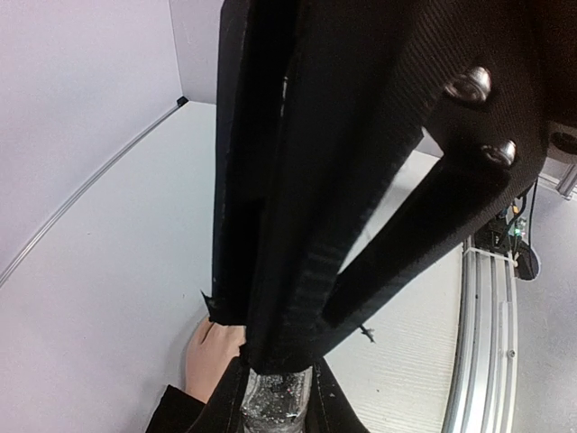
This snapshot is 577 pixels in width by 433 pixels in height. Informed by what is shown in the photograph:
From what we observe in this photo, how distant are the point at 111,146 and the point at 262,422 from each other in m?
0.716

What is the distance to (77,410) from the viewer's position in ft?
0.887

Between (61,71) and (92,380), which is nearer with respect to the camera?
(92,380)

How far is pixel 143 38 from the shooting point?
605mm

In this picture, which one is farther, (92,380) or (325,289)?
(92,380)

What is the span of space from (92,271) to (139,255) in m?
0.085

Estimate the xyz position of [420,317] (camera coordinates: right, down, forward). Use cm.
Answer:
(18.9, 14.3, 37.0)

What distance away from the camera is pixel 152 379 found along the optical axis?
0.313 metres

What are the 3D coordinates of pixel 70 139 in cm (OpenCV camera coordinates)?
(-42.6, -14.5, 51.3)

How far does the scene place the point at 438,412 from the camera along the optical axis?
278 mm

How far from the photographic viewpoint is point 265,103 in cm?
5.6

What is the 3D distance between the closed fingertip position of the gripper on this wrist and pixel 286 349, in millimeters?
46

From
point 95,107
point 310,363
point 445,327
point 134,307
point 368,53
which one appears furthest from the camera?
point 95,107

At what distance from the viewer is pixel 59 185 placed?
0.517 metres

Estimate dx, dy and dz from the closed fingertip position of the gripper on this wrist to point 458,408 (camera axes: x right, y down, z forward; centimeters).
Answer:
(21.0, 18.2, 17.6)

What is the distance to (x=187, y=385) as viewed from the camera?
286mm

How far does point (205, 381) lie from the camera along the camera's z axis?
0.938 ft

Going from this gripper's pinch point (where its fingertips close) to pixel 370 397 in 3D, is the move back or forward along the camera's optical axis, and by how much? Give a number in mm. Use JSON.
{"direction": "forward", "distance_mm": 208}

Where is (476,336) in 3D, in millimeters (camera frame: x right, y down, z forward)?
(263, 169, 332)

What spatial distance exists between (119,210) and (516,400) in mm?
691

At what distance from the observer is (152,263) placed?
0.430 meters

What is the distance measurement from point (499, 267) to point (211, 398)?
1.644 ft

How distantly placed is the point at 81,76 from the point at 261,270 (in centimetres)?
65.1

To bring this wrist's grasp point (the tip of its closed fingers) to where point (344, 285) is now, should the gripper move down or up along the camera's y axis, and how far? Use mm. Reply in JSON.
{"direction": "up", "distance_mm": 37}

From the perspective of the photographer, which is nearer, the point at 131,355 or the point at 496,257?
the point at 131,355

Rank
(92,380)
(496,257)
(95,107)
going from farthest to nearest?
(95,107), (496,257), (92,380)
